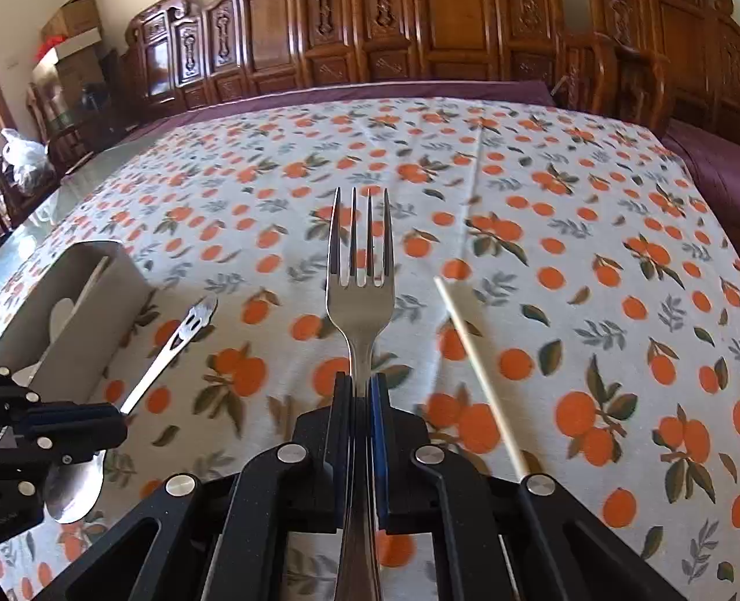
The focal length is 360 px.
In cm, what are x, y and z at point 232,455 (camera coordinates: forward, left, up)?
(17.3, 7.5, -8.6)

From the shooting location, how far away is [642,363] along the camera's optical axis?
0.563ft

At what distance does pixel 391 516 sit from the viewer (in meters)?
0.07

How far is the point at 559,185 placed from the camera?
30.6 centimetres

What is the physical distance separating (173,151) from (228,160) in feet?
0.72

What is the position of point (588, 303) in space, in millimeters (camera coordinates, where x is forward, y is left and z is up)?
(208, -147, -2)

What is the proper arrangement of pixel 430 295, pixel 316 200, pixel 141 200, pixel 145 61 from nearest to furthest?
1. pixel 430 295
2. pixel 316 200
3. pixel 141 200
4. pixel 145 61

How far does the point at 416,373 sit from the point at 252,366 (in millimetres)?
102

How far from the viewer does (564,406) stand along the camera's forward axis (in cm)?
16.7

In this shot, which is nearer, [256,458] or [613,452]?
[256,458]

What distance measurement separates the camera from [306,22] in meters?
1.01

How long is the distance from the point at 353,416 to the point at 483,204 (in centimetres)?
24.8

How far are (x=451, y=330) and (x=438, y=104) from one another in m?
0.45

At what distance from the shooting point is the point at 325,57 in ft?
3.52

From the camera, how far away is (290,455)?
77 mm

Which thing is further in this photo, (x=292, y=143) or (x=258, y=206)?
(x=292, y=143)

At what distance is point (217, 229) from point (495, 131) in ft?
1.17

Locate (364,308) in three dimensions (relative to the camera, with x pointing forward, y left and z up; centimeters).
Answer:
(14.5, 0.2, -0.3)

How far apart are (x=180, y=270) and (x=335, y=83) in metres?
1.13

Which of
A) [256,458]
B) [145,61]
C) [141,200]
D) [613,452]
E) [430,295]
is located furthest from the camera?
[145,61]

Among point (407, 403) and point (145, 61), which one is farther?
point (145, 61)

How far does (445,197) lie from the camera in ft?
1.01

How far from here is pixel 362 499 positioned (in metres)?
0.09
